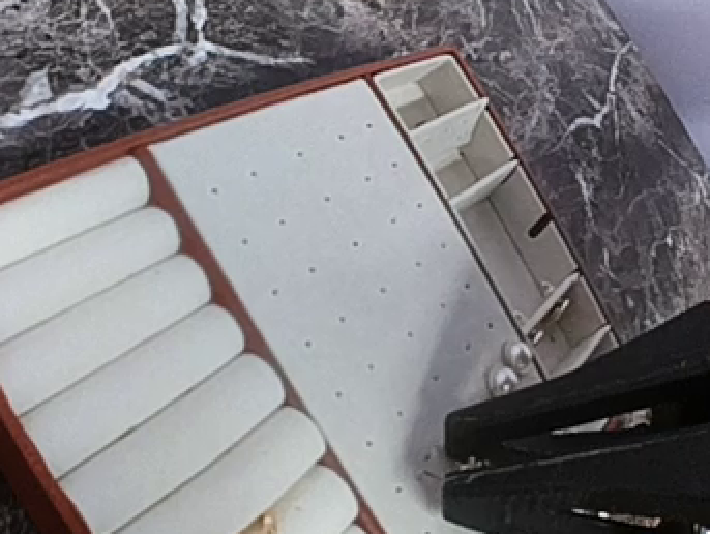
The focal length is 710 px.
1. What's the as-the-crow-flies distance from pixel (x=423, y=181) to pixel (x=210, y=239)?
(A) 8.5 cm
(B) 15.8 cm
A
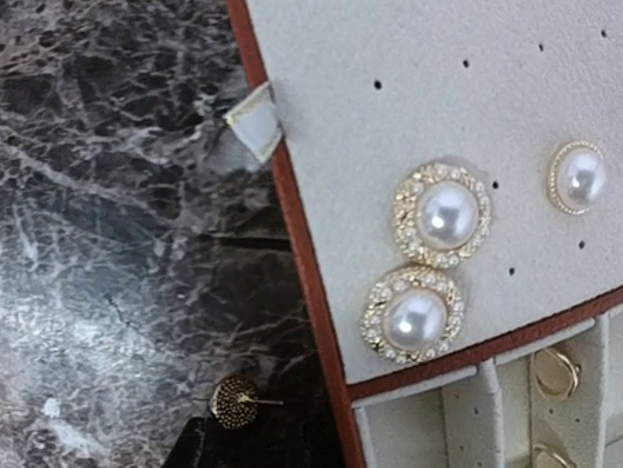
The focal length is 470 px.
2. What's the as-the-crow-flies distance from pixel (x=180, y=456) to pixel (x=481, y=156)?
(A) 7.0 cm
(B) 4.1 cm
A
